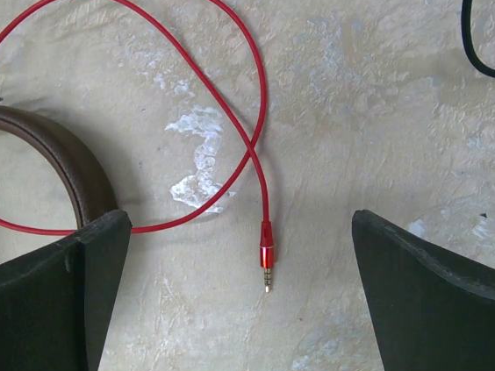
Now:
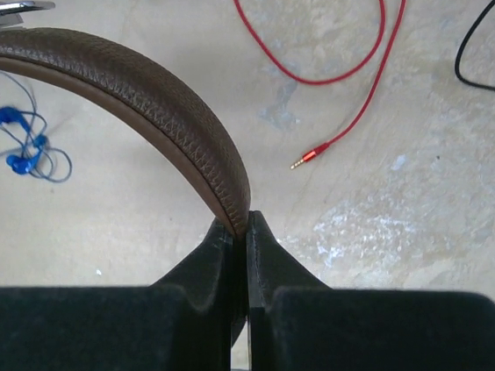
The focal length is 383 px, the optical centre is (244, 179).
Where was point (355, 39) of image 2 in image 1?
[293, 53]
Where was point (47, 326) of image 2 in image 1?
on the gripper
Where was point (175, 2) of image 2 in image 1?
[48, 63]
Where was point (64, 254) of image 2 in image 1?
out of view
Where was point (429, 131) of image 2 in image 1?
[454, 171]
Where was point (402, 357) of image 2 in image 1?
on the gripper
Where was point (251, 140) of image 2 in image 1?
[170, 234]
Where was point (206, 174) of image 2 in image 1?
moved
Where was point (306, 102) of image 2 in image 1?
[239, 161]
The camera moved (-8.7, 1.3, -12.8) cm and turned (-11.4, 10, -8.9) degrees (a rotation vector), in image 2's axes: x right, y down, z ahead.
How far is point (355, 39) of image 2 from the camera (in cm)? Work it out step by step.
Match in image 1: (293, 53)
Lens distortion: small
Corrected for the turn = (293, 53) rotated by (11.4, -10, 8.9) degrees = (254, -31)
Disparity in x = 254 - 355 = -101 px
Pixels from centre = 254 - 244 = 10 px
Depth = (focal length * move right - pixels from centre * move ahead) / disparity = (383 * (-8.7) - 10 * (-12.8)) / (-101) = (-3332.1 - (-128)) / (-101) = -3204.1 / (-101) = 31.7 cm
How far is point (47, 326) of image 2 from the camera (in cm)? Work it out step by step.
Match in image 1: it moves with the camera, so can't triangulate
Depth ~ 3.2 cm
